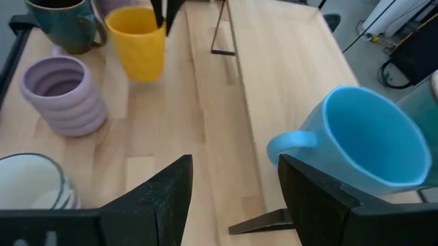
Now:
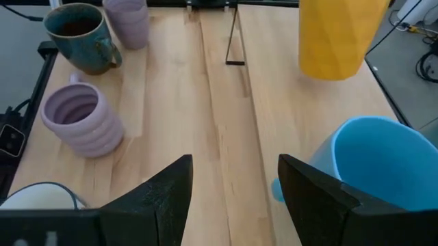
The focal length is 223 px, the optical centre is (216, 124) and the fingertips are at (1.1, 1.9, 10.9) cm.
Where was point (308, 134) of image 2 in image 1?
[294, 113]
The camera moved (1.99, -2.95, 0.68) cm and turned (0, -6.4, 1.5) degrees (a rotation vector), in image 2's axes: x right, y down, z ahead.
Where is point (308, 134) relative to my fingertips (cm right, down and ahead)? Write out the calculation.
In image 1: (294, 113)
Lens distortion: small
With the camera's turn undone = (294, 113) rotated by (0, 6.4, -1.5) degrees = (323, 110)
Disparity in y = 110 - 134 = -24 px
Pixels from centre = 110 - 124 = -14 px
Depth = (focal length * move down - pixels from centre * move ahead) / disparity = (223 * (-2.95) - (-14) * 0.68) / (-24) = (-657.85 - (-9.52)) / (-24) = -648.33 / (-24) = 27.0 cm
Right of the camera = (x - centre x) * depth / focal length = (308 - 216) * 27.0 / 223 = 11.1 cm
Down from the camera = (y - centre y) * depth / focal length = (134 - 124) * 27.0 / 223 = 1.2 cm
From the fingertips = (right, down, depth) - fingertips = (11.1, 1.2, 27.0) - (1.1, 1.9, 10.9) = (10.0, -0.7, 16.1) cm
Would closing now pinch that exact spot? no
